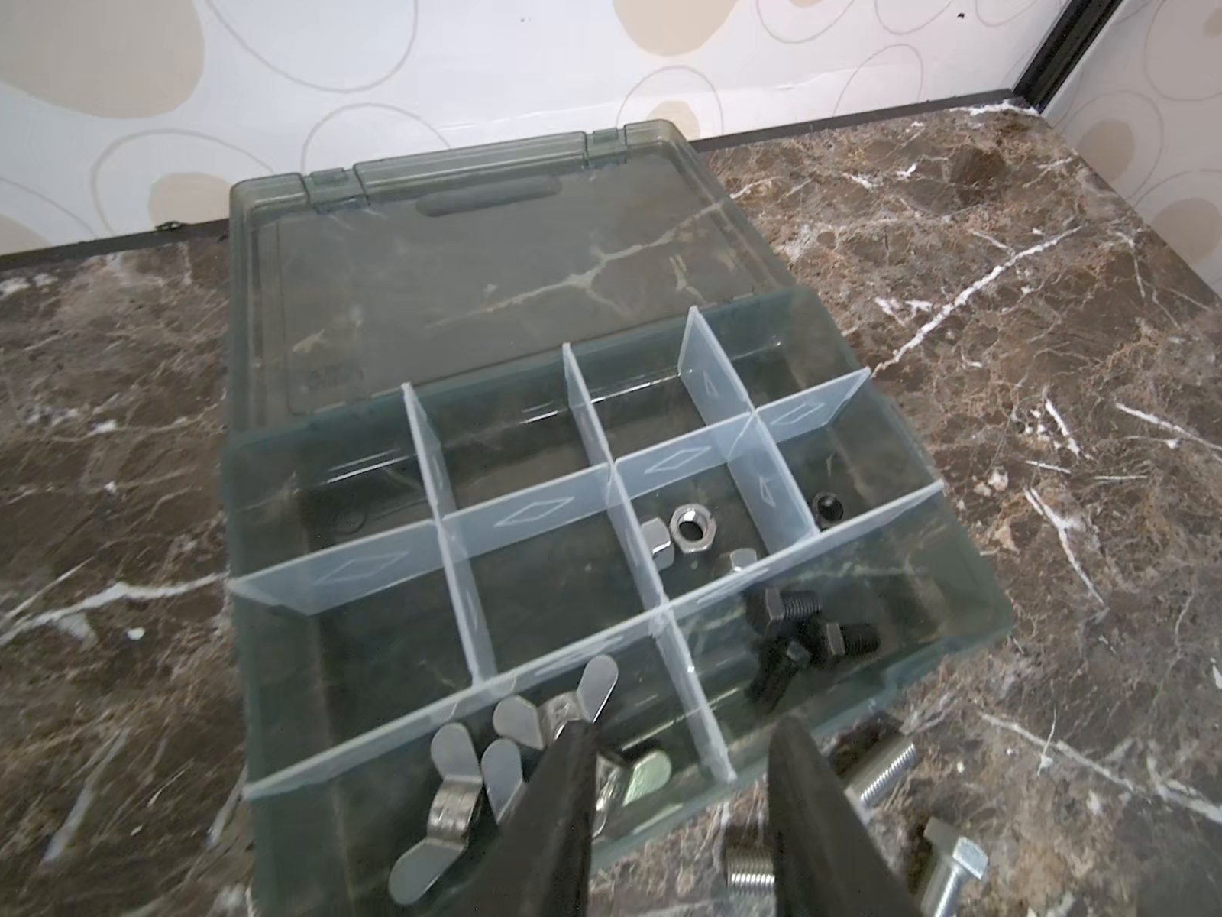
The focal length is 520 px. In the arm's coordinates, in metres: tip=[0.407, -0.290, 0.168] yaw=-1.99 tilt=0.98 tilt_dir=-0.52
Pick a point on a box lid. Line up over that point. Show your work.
Box lid: at (415, 269)
Going straight down, the gripper lands at: (634, 755)
Offset right in the picture ~ -0.149 m
Offset up in the picture ~ 0.252 m
Picture right, in the arm's axes = (cos(yaw), sin(yaw)) = (cos(-1.99), sin(-1.99)) = (-0.407, -0.913)
Picture up, in the arm's axes = (-sin(yaw), cos(yaw)) = (0.913, -0.407)
Move = offset right * picture right + offset up * picture up = -0.149 * (-0.407, -0.913) + 0.252 * (0.913, -0.407) = (0.291, 0.033) m
Target = tip + move = (0.407, -0.290) + (0.291, 0.033) = (0.698, -0.257) m
Distance to move = sqrt(0.291**2 + 0.033**2) = 0.293 m
Lined up already (within 0.02 m)? 0.293 >= 0.02, so no
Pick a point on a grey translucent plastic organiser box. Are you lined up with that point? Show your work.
Grey translucent plastic organiser box: at (440, 529)
Going straight down, the gripper lands at: (634, 755)
Offset right in the picture ~ -0.081 m
Offset up in the picture ~ 0.072 m
Picture right, in the arm's axes = (cos(yaw), sin(yaw)) = (cos(-1.99), sin(-1.99)) = (-0.407, -0.913)
Picture up, in the arm's axes = (-sin(yaw), cos(yaw)) = (0.913, -0.407)
Move = offset right * picture right + offset up * picture up = -0.081 * (-0.407, -0.913) + 0.072 * (0.913, -0.407) = (0.099, 0.045) m
Target = tip + move = (0.407, -0.290) + (0.099, 0.045) = (0.506, -0.245) m
Distance to move = sqrt(0.099**2 + 0.045**2) = 0.109 m
Lined up (within 0.02 m)? 0.109 >= 0.02, so no
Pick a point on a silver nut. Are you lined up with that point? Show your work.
Silver nut: at (695, 526)
Going straight down, the gripper lands at: (634, 755)
Offset right in the picture ~ 0.029 m
Offset up in the picture ~ 0.100 m
Picture right, in the arm's axes = (cos(yaw), sin(yaw)) = (cos(-1.99), sin(-1.99)) = (-0.407, -0.913)
Picture up, in the arm's axes = (-sin(yaw), cos(yaw)) = (0.913, -0.407)
Move = offset right * picture right + offset up * picture up = 0.029 * (-0.407, -0.913) + 0.100 * (0.913, -0.407) = (0.079, -0.067) m
Target = tip + move = (0.407, -0.290) + (0.079, -0.067) = (0.486, -0.357) m
Distance to move = sqrt(0.079**2 + (-0.067)**2) = 0.104 m
Lined up (within 0.02 m)? 0.104 >= 0.02, so no
